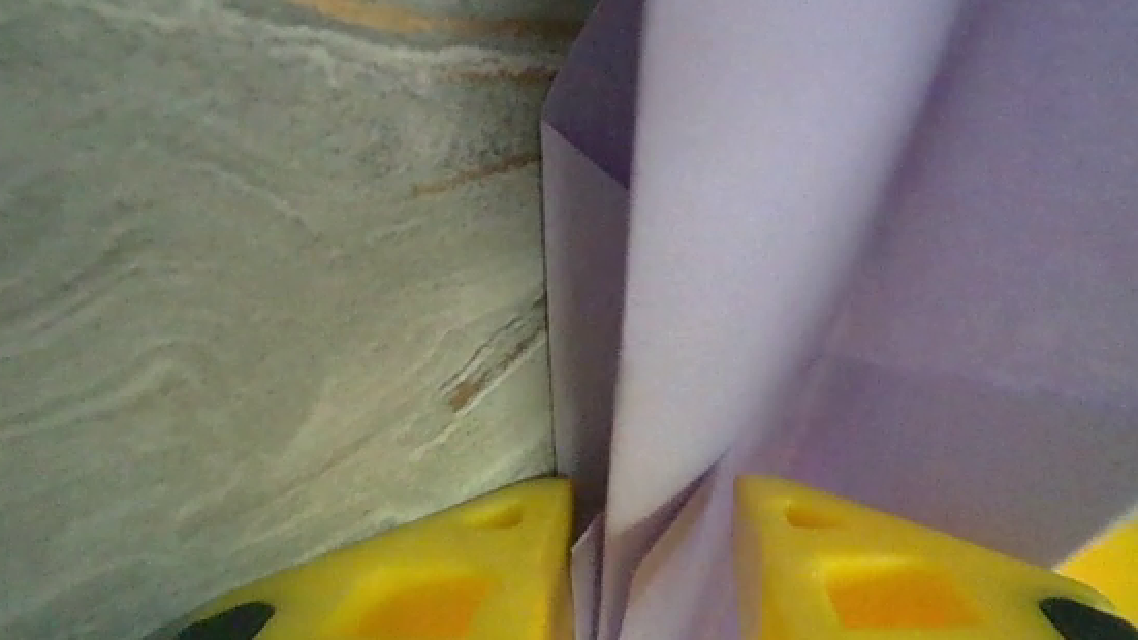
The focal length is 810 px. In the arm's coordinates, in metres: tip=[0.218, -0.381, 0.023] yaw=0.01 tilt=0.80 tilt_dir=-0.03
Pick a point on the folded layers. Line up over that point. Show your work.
Folded layers: pixel (878, 133)
Where the gripper would land: (651, 520)
Gap right in the image ≈ 0.028 m
Gap up in the image ≈ 0.042 m
Image right, in the arm's axes = (cos(yaw), sin(yaw)) = (cos(0.01), sin(0.01)) = (1.000, 0.010)
Image up, in the arm's axes = (-sin(yaw), cos(yaw)) = (-0.010, 1.000)
Move = gap right · image right + gap up · image up = 0.028 · (1.000, 0.010) + 0.042 · (-0.010, 1.000) = (0.028, 0.042) m
New position = tip + move = (0.218, -0.381) + (0.028, 0.042) = (0.246, -0.339) m
Distance to move = √(0.028² + 0.042²) = 0.050 m
Already lined up (within 0.02 m)? 0.050 ≥ 0.02, so no
